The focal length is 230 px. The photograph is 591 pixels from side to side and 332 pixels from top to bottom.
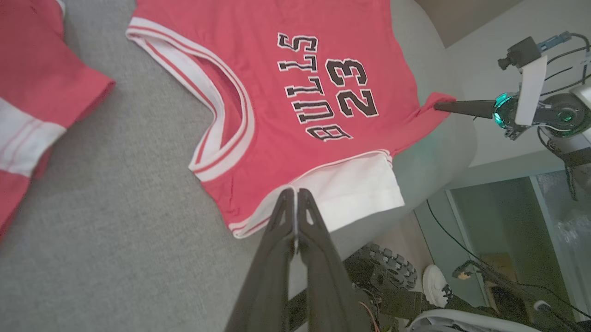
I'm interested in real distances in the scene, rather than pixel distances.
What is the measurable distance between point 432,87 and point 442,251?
0.710 meters

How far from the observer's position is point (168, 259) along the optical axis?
0.596 ft

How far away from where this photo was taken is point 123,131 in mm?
176

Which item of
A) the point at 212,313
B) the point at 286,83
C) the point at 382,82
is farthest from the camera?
the point at 382,82

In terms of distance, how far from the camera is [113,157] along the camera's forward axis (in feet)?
0.557

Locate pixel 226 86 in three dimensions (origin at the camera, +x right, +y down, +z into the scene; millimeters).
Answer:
(-70, -90, 226)

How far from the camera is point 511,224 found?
780 millimetres

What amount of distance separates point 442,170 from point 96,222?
559 millimetres

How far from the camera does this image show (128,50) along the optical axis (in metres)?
0.188

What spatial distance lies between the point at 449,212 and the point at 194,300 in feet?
3.064

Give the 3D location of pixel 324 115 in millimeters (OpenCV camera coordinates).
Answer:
(37, -77, 287)

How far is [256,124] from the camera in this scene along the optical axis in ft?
0.757

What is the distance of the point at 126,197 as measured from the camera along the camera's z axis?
17.1 centimetres

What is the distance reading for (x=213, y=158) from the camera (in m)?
0.199

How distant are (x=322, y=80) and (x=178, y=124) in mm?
191

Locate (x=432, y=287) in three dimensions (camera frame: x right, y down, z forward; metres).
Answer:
(0.533, 0.434, 0.854)

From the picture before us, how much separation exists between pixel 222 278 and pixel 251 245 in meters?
0.038

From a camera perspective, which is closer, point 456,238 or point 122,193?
point 122,193

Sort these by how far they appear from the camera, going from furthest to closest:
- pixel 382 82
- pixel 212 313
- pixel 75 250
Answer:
1. pixel 382 82
2. pixel 212 313
3. pixel 75 250

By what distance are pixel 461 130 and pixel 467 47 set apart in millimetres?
561

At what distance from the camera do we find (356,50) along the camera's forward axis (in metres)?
0.355

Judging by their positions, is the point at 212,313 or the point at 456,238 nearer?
the point at 212,313

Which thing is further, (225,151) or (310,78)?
(310,78)
